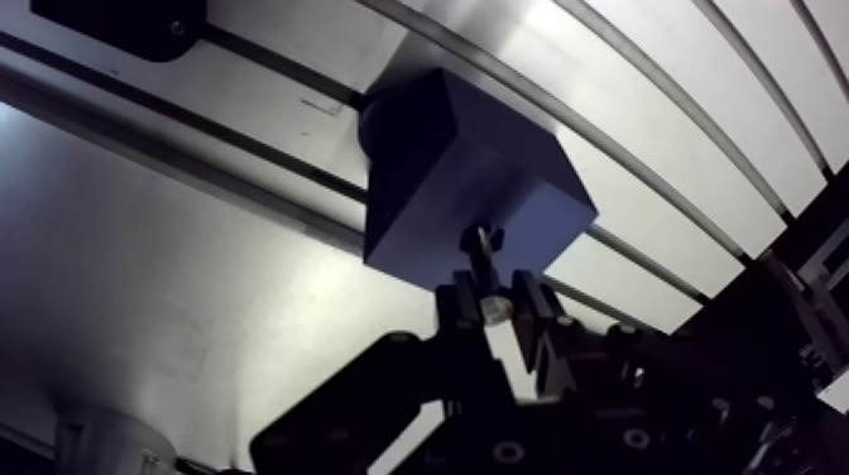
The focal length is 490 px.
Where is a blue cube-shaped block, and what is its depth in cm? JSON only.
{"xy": [470, 166], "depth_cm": 17.8}
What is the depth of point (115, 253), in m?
0.28
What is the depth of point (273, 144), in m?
0.25
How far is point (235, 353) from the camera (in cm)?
34.5
